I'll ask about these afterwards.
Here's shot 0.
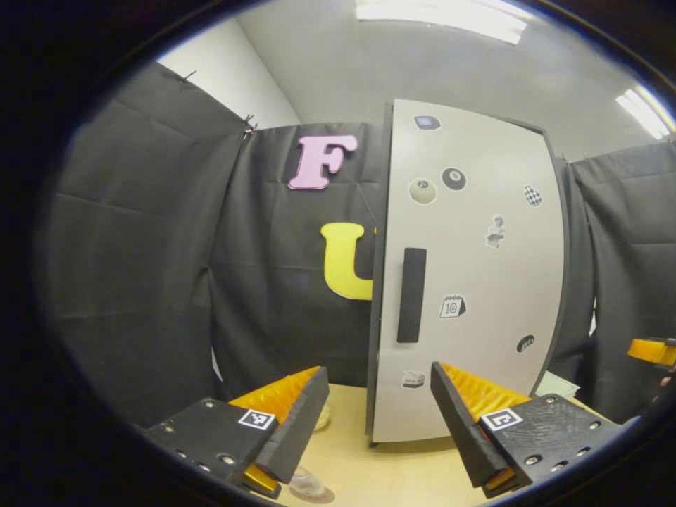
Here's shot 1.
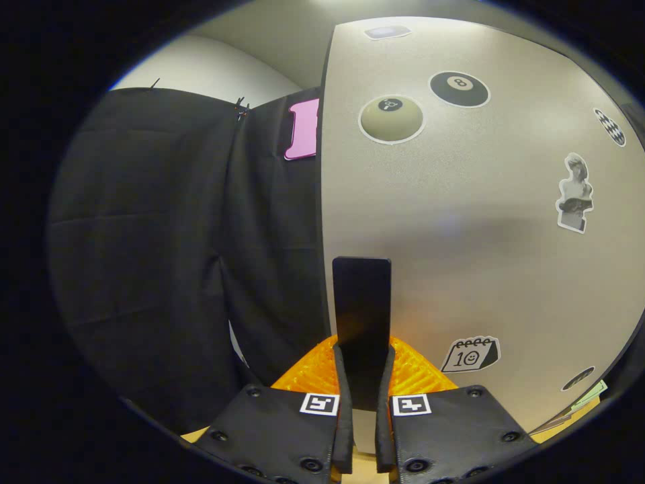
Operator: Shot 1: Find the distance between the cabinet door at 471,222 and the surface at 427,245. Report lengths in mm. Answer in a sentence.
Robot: Going straight from the cabinet door at 471,222 to the surface at 427,245 covers 39 mm.
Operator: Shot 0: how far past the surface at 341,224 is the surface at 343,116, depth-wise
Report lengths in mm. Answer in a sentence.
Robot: The surface at 343,116 is more remote from the camera than the surface at 341,224 by 1539 mm.
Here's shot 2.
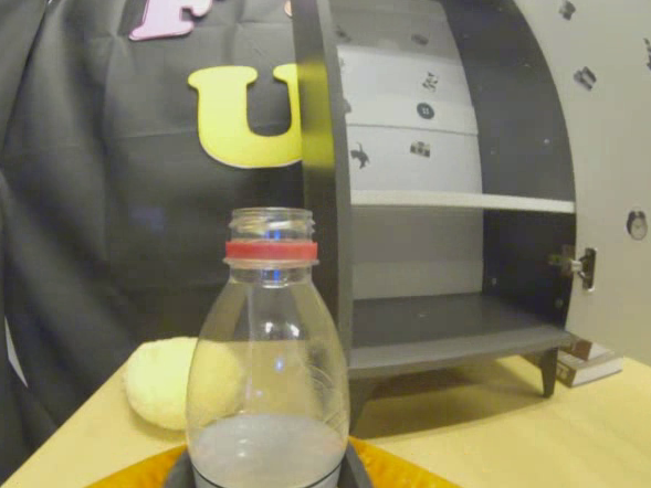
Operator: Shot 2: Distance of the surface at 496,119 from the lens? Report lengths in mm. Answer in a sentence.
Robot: Looking through the camera, the surface at 496,119 is about 627 mm away.
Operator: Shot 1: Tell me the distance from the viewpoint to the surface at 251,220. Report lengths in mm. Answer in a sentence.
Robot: As far as I can tell, the surface at 251,220 is 991 mm from the camera.
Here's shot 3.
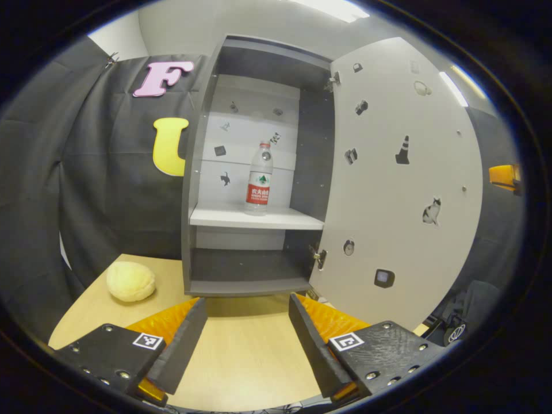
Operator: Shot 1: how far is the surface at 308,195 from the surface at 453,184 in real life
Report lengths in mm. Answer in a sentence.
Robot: The surface at 453,184 and the surface at 308,195 sit about 811 mm from each other.
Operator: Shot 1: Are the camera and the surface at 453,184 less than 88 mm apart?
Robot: no
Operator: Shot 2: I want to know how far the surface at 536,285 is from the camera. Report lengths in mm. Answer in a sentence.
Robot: From the lens, the surface at 536,285 is about 538 mm away.
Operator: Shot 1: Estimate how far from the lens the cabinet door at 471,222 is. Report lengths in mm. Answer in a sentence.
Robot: The cabinet door at 471,222 sits 128 mm from the camera.
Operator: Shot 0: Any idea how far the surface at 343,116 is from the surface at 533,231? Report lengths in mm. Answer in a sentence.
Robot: The Euclidean distance from the surface at 343,116 to the surface at 533,231 measures 2942 mm.
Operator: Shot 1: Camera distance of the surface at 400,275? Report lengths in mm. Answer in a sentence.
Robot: Looking through the camera, the surface at 400,275 is about 151 mm away.
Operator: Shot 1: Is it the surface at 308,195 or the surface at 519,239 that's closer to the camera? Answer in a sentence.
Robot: Of the surface at 308,195 and the surface at 519,239, the lower depth value goes to the surface at 519,239.
